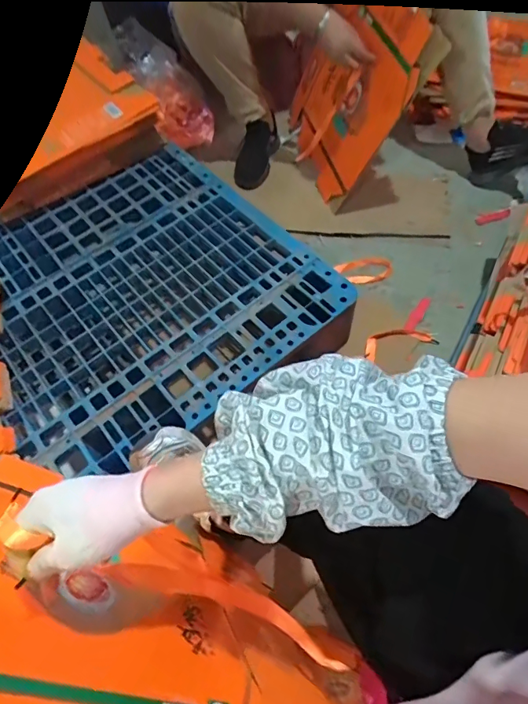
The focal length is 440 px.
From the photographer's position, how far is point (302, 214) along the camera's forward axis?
3.976ft

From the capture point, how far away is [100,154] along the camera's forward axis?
1.00 meters

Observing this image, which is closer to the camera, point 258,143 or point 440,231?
point 440,231

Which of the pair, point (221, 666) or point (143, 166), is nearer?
point (221, 666)

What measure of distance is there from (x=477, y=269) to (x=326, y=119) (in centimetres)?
51.9

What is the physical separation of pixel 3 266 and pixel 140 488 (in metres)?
0.81

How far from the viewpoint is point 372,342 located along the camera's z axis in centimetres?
92.5

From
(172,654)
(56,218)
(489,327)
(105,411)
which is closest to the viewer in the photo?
(172,654)

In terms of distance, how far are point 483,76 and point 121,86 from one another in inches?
30.72

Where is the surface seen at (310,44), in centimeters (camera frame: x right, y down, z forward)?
(11.9, -78.5, 112.7)

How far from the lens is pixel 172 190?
1018 mm

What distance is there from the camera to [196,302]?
0.86 metres

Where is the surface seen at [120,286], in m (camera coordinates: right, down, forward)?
(-0.292, -0.133, 0.898)

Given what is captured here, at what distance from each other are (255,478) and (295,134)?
1.16 metres

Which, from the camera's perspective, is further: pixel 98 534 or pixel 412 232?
pixel 412 232

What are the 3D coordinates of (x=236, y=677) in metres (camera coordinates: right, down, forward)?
(-0.027, 0.325, 0.440)

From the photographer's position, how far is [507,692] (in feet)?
1.18

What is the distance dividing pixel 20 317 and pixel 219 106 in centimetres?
87.2

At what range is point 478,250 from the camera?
1004 millimetres

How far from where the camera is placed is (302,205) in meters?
1.20

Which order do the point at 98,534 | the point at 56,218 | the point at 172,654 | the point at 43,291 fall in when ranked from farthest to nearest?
the point at 56,218 > the point at 43,291 > the point at 172,654 > the point at 98,534

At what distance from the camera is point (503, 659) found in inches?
14.04

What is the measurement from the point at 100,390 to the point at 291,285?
0.40 meters
